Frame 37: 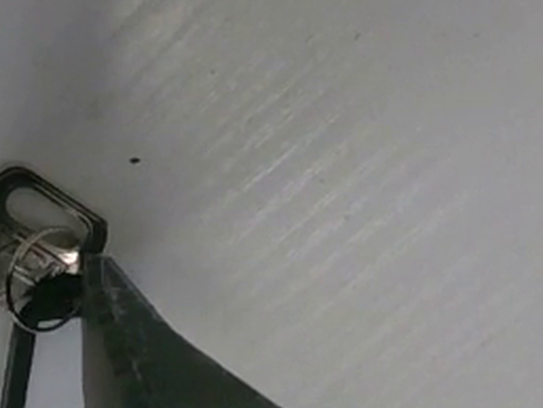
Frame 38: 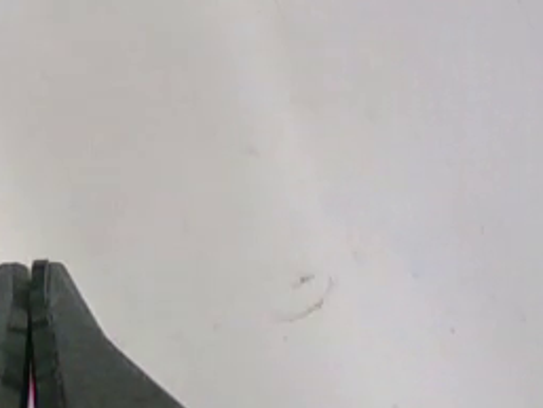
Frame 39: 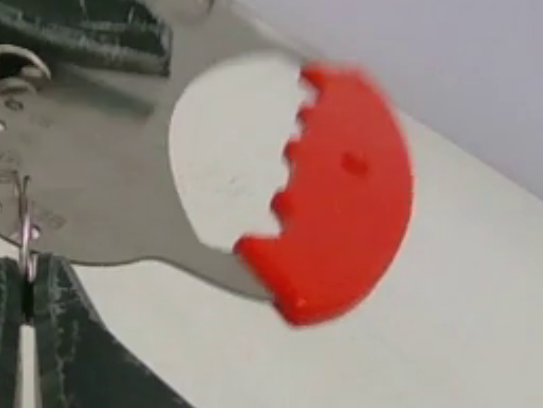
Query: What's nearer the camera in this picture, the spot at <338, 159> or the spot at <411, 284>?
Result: the spot at <338, 159>
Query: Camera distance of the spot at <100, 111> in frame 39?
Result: 20.3 cm
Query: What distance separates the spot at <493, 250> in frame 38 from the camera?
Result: 58.8 cm
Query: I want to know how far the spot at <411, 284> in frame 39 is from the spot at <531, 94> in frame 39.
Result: 21.2 cm
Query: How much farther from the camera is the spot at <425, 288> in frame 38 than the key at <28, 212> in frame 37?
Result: 41.9 cm
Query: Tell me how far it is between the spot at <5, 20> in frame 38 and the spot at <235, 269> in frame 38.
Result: 19.1 cm
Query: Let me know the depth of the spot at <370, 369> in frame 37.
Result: 18.5 cm
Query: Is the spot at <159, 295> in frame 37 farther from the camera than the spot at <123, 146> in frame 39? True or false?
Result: false
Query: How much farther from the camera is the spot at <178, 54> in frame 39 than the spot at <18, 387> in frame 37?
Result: 5.3 cm
